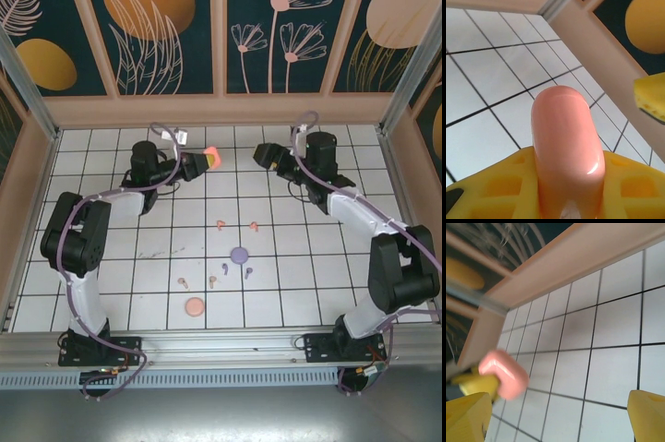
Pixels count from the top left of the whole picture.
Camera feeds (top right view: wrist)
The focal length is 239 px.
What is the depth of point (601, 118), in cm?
55.7
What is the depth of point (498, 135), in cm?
31.6
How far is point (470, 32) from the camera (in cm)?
41.6
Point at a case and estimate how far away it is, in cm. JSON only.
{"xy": [566, 147], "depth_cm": 6.7}
